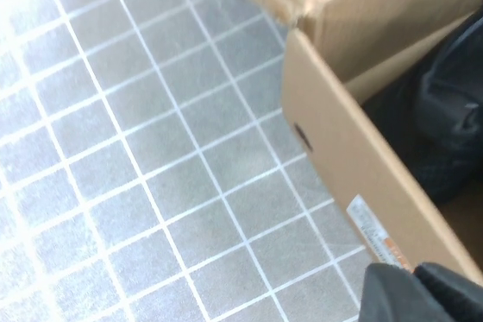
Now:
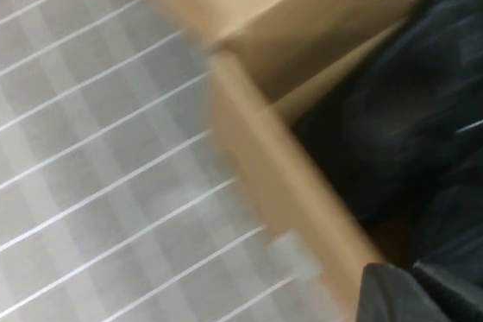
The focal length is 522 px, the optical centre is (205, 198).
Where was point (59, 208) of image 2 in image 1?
[152, 166]
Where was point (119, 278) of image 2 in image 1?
[201, 233]
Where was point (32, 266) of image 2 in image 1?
[125, 216]
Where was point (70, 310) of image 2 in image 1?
[156, 258]
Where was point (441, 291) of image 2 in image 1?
on the gripper
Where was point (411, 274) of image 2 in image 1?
on the gripper
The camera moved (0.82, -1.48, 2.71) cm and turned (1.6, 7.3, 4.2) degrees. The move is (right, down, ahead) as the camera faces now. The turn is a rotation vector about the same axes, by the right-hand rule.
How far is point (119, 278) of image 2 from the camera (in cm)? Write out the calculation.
In image 1: (201, 233)
Lens distortion: small
Corrected for the turn = (201, 233) rotated by (-1.6, -7.3, -4.2) degrees = (137, 251)
Disparity in y = 251 − 278 = -27 px
Pixels from centre = 251 − 198 = 53 px
Depth = (focal length × move down − pixels from centre × move ahead) / disparity = (522 × (-1.48) − 53 × 2.71) / (-27) = (-772.56 − 143.63) / (-27) = -916.19 / (-27) = 33.9 cm
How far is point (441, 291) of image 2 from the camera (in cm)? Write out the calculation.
In image 1: it moves with the camera, so can't triangulate
Estimated depth ≈ 9.6 cm
